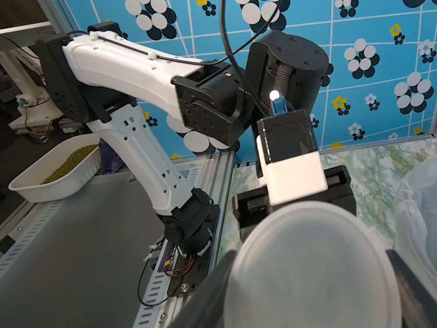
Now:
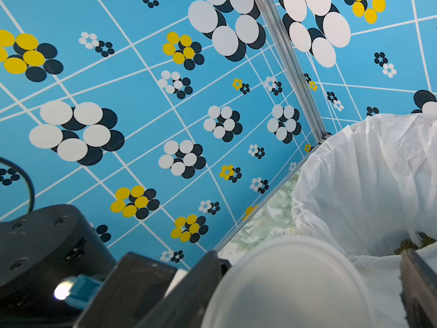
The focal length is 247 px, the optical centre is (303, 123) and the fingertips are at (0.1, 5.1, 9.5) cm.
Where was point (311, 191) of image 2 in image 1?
[424, 187]
